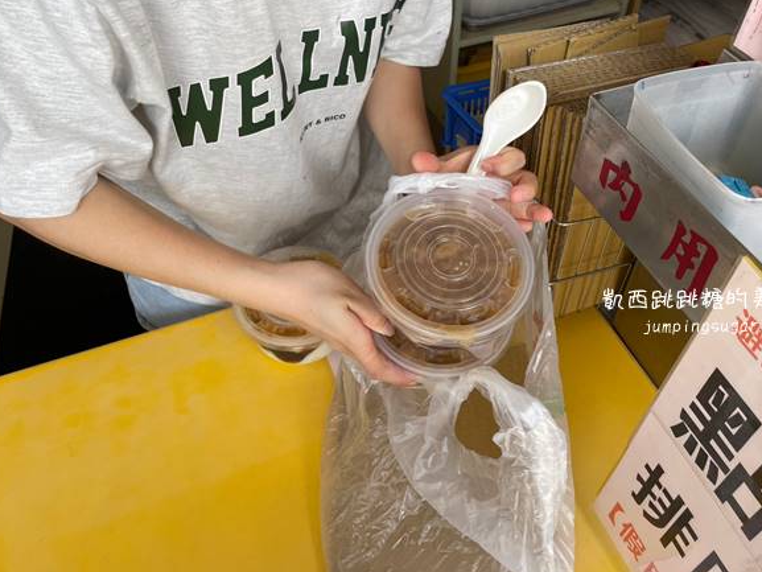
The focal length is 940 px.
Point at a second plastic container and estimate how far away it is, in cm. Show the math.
Pixel: (448, 280)
Endpoints: (447, 190), (448, 375)
Span in pixels = sqrt((448 - 447)**2 + (375 - 190)**2) = 185 px
Physical span ~ 13.1 cm
Depth = focal length * physical span / span in pixels = 940 * 13.1 / 185 = 66.6 cm
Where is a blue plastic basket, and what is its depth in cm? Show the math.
Pixel: (464, 112)
Endpoints: (454, 148), (473, 82)
Span in pixels = sqrt((473 - 454)**2 + (148 - 82)**2) = 69 px
Physical span ~ 9.1 cm
Depth = focal length * physical span / span in pixels = 940 * 9.1 / 69 = 124.0 cm
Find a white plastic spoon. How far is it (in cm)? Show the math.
Pixel: (509, 120)
Endpoints: (468, 172), (539, 82)
Span in pixels = sqrt((539 - 468)**2 + (172 - 82)**2) = 115 px
Physical span ~ 8.6 cm
Depth = focal length * physical span / span in pixels = 940 * 8.6 / 115 = 70.3 cm
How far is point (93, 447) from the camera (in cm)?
72.8
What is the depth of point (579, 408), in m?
0.772
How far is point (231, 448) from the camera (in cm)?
73.6
